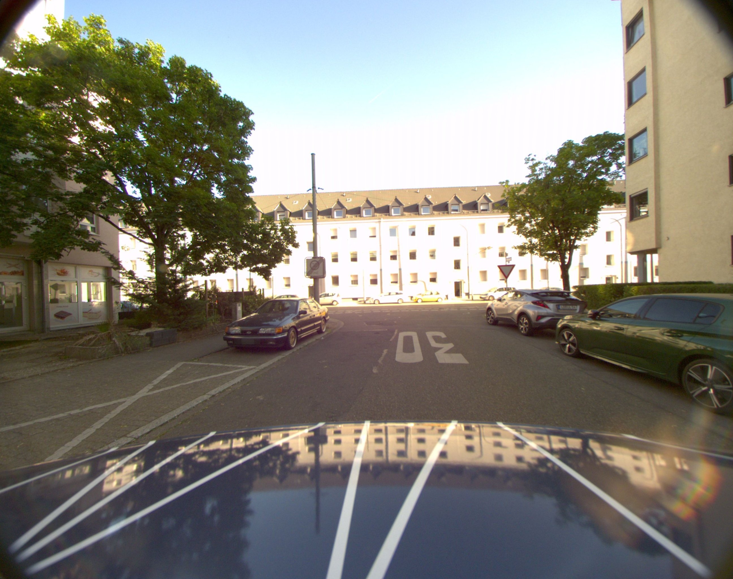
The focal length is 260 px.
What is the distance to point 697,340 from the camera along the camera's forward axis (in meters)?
3.32

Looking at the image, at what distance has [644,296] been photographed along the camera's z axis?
8591mm

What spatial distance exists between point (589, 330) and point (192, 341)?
10.8m

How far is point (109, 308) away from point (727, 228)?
27.1 metres

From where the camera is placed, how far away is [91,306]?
13.2 m

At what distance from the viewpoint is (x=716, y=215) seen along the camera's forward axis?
9139mm

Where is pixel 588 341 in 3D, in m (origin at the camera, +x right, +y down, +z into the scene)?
(4.35, 0.96, 5.08)

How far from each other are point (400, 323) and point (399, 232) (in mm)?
22842

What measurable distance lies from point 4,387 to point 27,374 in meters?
0.92

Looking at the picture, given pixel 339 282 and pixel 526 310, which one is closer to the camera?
pixel 526 310

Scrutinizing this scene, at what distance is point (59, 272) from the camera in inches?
472

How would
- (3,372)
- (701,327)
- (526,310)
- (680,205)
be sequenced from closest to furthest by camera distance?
(701,327) → (3,372) → (526,310) → (680,205)

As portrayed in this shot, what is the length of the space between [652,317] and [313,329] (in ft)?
25.7

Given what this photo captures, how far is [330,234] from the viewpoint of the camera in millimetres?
33876

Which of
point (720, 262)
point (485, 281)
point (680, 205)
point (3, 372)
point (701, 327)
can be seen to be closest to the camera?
point (701, 327)

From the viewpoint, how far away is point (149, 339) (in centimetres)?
710

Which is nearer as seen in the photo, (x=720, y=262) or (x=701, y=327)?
(x=701, y=327)

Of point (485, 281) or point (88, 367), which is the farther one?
point (485, 281)

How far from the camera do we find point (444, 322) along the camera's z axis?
42.0ft

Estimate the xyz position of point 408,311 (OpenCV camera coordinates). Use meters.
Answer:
(2.96, 1.41, 18.72)

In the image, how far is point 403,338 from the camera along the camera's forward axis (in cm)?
878

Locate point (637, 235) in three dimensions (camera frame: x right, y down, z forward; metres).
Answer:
(12.63, -2.66, 12.06)

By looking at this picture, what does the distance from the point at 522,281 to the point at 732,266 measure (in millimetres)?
25439
